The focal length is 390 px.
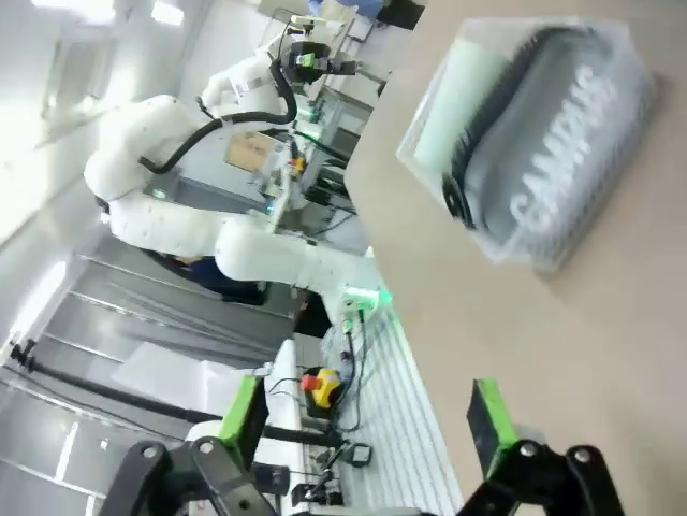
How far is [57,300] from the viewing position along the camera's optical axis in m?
2.68

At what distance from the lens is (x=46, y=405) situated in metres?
2.06

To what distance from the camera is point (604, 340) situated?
0.23 metres

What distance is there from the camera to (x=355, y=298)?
86.1 cm

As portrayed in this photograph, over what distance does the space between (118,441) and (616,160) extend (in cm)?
293.8

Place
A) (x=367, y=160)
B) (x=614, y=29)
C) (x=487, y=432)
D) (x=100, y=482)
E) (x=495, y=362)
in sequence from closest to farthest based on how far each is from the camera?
1. (x=487, y=432)
2. (x=614, y=29)
3. (x=495, y=362)
4. (x=367, y=160)
5. (x=100, y=482)

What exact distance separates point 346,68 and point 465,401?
665mm

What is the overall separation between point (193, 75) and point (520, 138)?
5.08 meters

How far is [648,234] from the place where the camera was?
215 millimetres

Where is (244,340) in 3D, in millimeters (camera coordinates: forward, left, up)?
(3360, 899, -655)

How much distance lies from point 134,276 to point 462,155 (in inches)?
141.28

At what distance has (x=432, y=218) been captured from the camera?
0.52 m

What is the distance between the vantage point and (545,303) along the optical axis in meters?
0.30

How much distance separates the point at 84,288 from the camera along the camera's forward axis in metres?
2.90

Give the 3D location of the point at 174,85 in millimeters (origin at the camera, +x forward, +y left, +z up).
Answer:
(4143, 2118, 2266)

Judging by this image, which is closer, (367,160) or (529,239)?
(529,239)

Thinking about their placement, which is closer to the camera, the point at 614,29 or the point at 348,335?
the point at 614,29

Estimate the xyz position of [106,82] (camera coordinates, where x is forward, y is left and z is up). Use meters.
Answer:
(2.486, 1.937, 1.508)

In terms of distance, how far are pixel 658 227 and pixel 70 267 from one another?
387.2 centimetres

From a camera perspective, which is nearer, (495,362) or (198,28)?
(495,362)

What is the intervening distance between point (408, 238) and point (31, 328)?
3099 mm

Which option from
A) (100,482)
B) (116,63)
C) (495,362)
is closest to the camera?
(495,362)

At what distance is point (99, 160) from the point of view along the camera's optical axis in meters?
0.69
